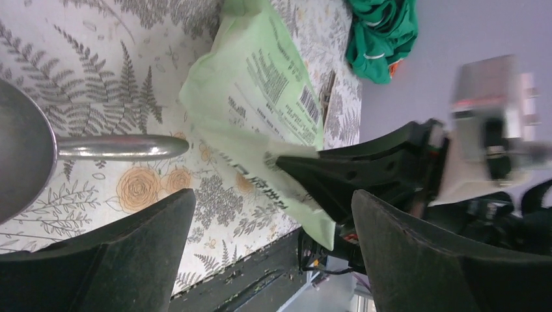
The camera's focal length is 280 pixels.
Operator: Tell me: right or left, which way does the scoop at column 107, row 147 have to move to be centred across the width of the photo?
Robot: right
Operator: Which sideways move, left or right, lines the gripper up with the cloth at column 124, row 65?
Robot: left
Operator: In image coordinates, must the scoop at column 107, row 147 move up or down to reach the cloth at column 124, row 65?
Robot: up
